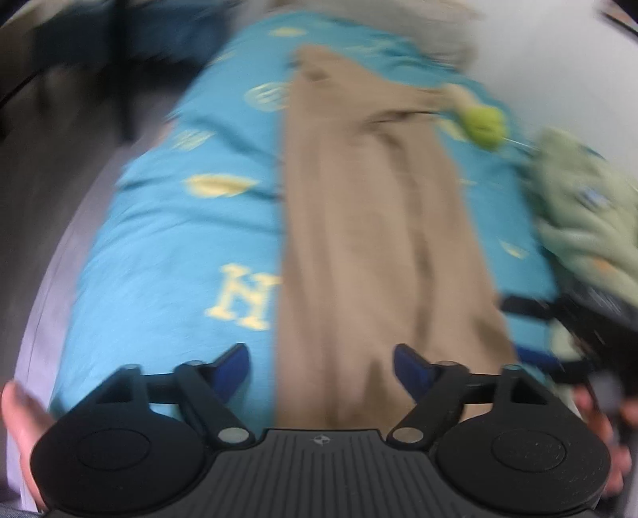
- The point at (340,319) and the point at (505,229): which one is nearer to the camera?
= point at (340,319)
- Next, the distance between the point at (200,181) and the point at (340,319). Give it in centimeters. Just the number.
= 17.1
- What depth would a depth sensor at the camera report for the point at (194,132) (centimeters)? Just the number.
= 27.9
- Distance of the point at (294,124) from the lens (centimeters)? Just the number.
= 30.5
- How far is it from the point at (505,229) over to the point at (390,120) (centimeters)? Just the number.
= 24.4
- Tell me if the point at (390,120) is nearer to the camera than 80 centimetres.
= yes
